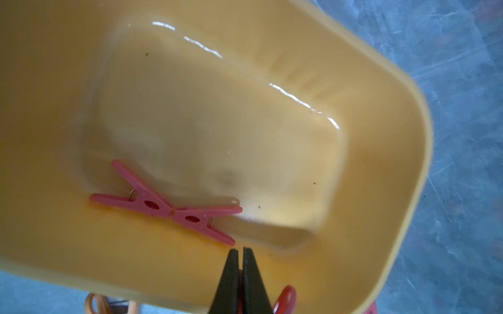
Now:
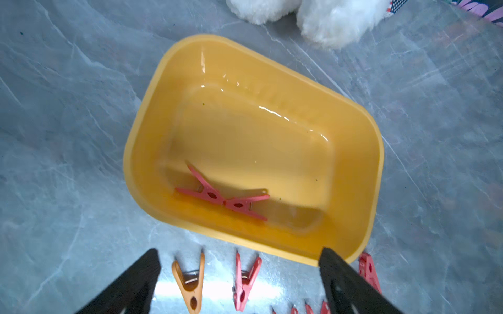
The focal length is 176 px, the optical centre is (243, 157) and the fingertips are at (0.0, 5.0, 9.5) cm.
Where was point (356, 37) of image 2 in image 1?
out of view
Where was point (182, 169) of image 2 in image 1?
[108, 160]
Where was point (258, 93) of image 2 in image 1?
[238, 43]
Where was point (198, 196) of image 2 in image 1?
[128, 208]
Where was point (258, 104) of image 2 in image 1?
[236, 62]
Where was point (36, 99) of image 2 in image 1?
out of view
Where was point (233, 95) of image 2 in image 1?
[196, 42]
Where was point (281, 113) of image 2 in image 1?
[272, 80]
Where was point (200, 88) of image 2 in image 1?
[140, 25]
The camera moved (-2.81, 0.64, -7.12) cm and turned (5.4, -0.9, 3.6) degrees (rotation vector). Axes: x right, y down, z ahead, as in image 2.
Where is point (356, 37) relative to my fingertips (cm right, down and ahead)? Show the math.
Match in image 1: out of view, so can't triangulate
Depth by eye ≈ 15.5 cm
Right of the camera ≈ 10.0 cm
Down from the camera ≈ -10.0 cm
From the fingertips = (right, down, depth) - fingertips = (10.0, -10.0, 15.5) - (0.0, 5.0, 9.5) = (10.0, -15.0, 6.0) cm
Is that point where the fingertips would close? no
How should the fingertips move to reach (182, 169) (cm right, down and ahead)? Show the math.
Match in image 1: (108, 160)
Lens distortion: small
With the camera's turn undone = (108, 160) rotated by (-5.4, 0.9, -3.6) degrees = (112, 185)
Parallax in x = 112 - 182 = -70 px
Pixels from centre = 112 - 243 = -131 px
Depth = (focal length × move right - pixels from centre × move ahead) / parallax = (176 × (-2.81) - (-131) × (-7.12)) / (-70) = (-494.56 - 932.72) / (-70) = -1427.28 / (-70) = 20.4 cm
Right of the camera = (x - centre x) × depth / focal length = (182 - 243) × 20.4 / 176 = -7.1 cm
Down from the camera = (y - centre y) × depth / focal length = (169 - 157) × 20.4 / 176 = 1.4 cm
From the fingertips = (right, down, depth) - fingertips = (-7.1, 1.4, 20.4) - (0.0, 5.0, 9.5) = (-7.1, -3.6, 10.9) cm
Is that point where the fingertips would close? no
